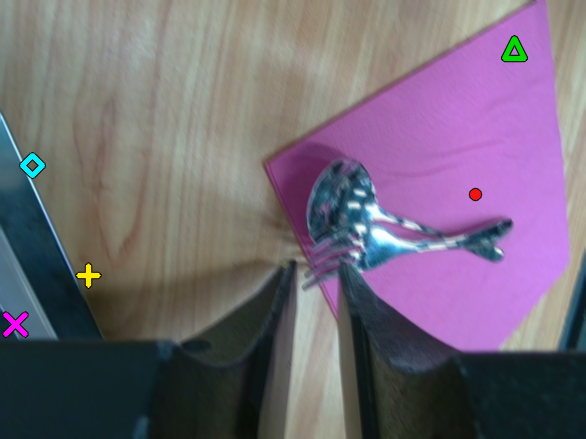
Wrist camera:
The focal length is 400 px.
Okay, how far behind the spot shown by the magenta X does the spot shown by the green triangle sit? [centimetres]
Around 9.7 cm deeper.
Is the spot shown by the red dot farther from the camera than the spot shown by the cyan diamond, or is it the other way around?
That's the spot shown by the red dot.
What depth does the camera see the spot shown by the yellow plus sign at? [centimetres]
Looks like 12.4 cm.
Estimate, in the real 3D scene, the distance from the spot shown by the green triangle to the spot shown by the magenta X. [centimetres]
Around 25.5 cm, point to point.
